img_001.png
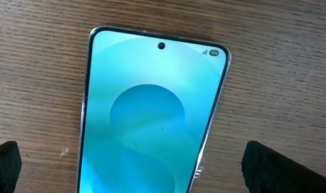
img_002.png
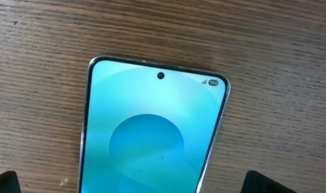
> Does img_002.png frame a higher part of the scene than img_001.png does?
Yes.
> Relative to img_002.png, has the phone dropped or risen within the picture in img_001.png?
Risen.
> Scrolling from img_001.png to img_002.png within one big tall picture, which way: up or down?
Up.
